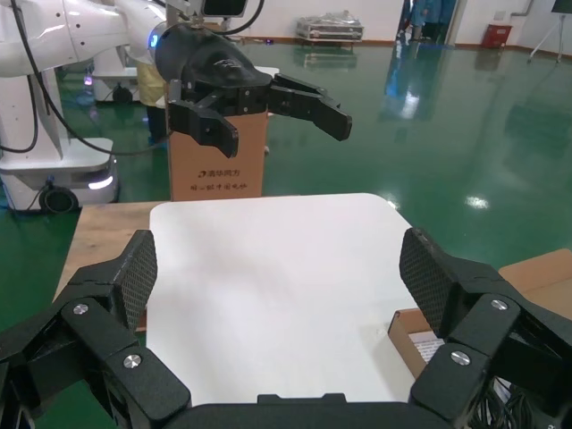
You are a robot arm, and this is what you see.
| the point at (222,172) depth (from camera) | 1.859 meters |
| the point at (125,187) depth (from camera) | 2.815 meters |
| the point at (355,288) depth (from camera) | 0.705 meters |
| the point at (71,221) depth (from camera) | 2.302 meters |
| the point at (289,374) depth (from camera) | 0.554 meters |
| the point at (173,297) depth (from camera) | 0.671 meters |
